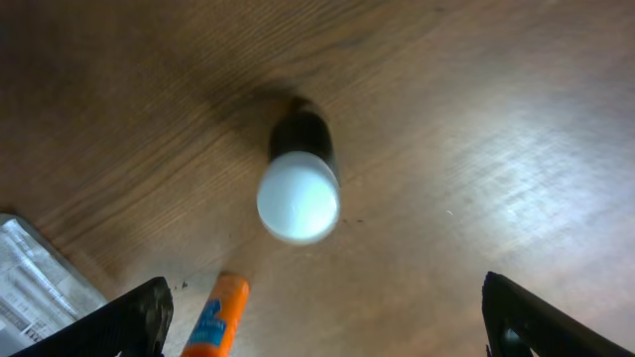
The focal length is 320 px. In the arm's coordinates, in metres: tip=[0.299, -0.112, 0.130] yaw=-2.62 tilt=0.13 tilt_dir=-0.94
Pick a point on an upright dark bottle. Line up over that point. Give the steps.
Upright dark bottle: at (299, 193)
Where the gripper would land: (315, 250)
Error right in the picture ≈ -0.006 m
Error up in the picture ≈ 0.022 m
Picture right, in the arm's axes = (cos(yaw), sin(yaw)) = (cos(-2.62), sin(-2.62)) = (-0.867, -0.498)
Picture up, in the arm's axes = (-sin(yaw), cos(yaw)) = (0.498, -0.867)
Move = error right * picture right + error up * picture up = -0.006 * (-0.867, -0.498) + 0.022 * (0.498, -0.867) = (0.016, -0.016) m
Target = tip + move = (0.299, -0.112) + (0.016, -0.016) = (0.315, -0.128) m
Distance to move = sqrt(0.016^2 + (-0.016)^2) = 0.023 m
Lined up already (within 0.02 m)? 0.023 >= 0.02, so no
